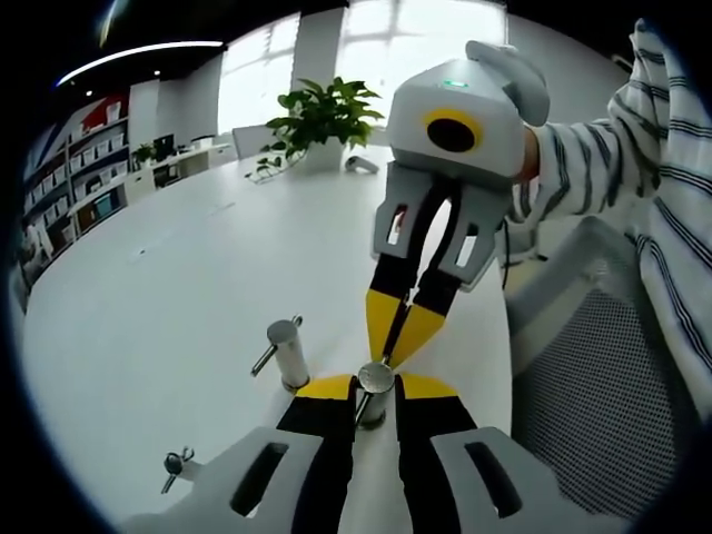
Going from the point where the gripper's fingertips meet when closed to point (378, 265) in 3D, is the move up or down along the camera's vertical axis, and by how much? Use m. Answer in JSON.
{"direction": "up", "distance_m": 0.062}

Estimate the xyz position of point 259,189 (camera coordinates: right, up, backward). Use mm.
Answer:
(-306, 224, -561)

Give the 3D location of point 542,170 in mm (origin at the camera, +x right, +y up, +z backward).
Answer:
(135, 80, -138)

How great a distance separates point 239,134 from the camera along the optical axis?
3.327 ft

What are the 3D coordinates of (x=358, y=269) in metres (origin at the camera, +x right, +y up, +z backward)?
(-0.017, 0.003, -0.303)

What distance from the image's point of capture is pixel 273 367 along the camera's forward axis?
0.574 feet

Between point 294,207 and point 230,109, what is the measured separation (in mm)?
3948

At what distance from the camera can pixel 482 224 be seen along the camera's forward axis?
12.5 centimetres

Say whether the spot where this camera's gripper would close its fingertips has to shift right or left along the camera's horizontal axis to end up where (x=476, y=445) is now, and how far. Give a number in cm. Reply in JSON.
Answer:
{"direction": "right", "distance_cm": 2.7}

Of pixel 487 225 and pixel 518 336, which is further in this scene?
pixel 518 336

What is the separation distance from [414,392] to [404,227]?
90 millimetres

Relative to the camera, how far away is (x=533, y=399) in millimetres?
174

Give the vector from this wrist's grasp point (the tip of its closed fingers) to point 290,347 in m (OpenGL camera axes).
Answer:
(-0.052, 0.013, -0.014)

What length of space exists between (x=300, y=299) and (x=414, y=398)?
0.19 meters

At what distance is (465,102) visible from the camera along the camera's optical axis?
74 millimetres

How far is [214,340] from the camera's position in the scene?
183 mm

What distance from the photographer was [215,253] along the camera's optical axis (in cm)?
30.1

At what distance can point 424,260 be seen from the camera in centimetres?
33.6

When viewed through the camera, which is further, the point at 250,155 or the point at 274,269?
the point at 250,155

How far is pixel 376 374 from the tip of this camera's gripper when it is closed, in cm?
0.6

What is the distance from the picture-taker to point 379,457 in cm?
12.5

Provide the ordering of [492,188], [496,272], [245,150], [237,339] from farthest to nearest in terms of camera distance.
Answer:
[245,150] → [496,272] → [237,339] → [492,188]

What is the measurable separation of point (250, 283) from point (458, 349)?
244 mm

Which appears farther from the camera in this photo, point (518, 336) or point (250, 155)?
point (250, 155)

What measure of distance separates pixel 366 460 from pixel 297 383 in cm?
7.6

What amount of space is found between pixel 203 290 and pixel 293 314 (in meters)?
0.13

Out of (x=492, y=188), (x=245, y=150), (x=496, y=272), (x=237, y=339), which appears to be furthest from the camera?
(x=245, y=150)
